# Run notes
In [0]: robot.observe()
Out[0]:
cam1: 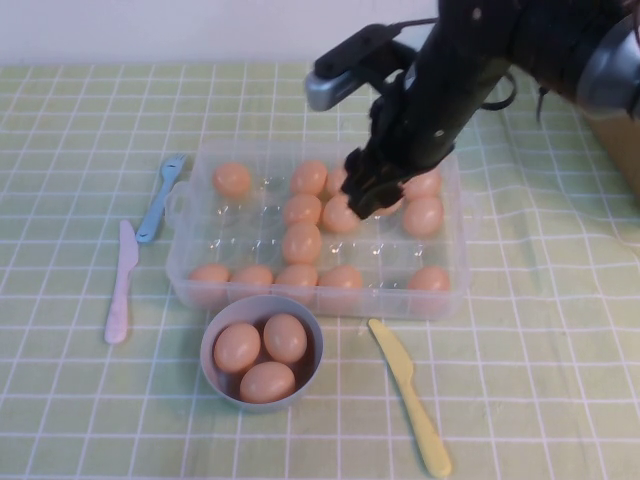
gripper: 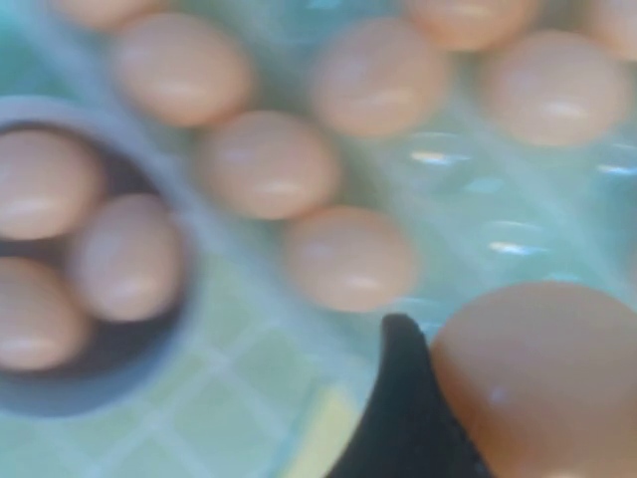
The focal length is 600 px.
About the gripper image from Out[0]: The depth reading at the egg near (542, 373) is 101 mm.
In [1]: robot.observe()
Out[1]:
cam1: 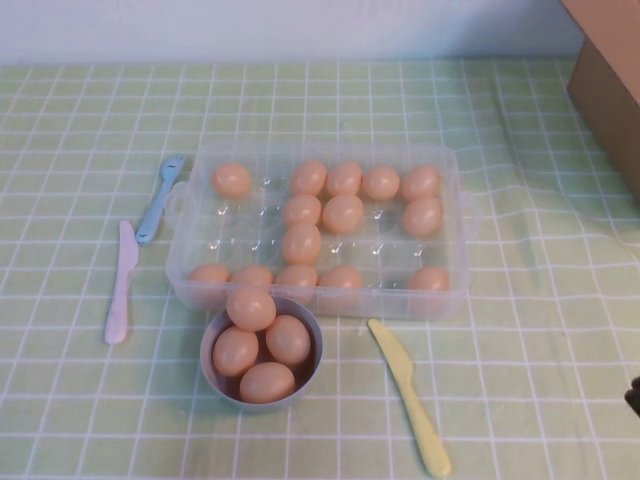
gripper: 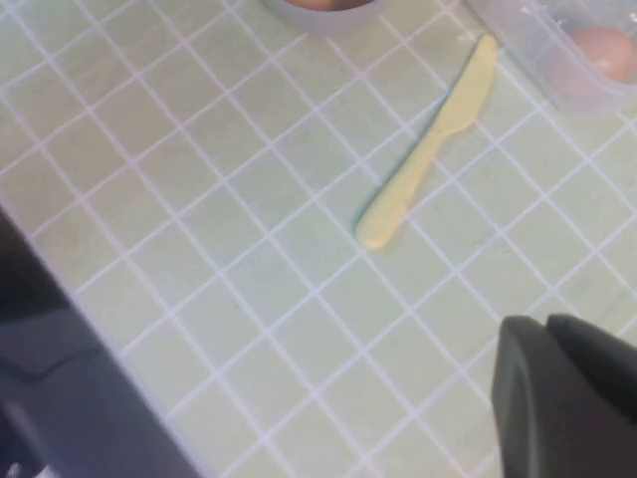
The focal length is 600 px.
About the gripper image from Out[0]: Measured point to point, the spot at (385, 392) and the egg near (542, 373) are 33 mm apart.
